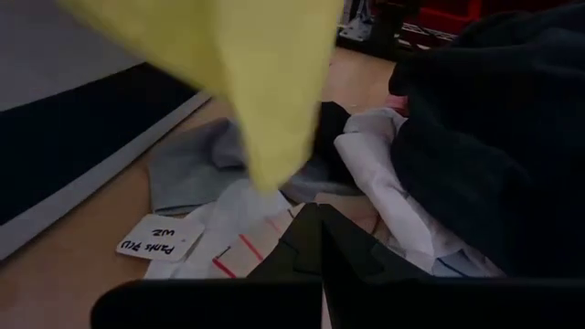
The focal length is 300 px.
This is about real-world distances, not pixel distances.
**Question:** What's the distance between the spot at (281, 260) and the spot at (101, 191)?
**Answer:** 21.7 centimetres

**Question:** Tell me the distance from the viewpoint to the spot at (101, 191).
**Answer:** 22.6 centimetres

**Question:** The spot at (210, 172) nearer to the lens than the spot at (71, 260)? Return a boolean.
**Answer:** False

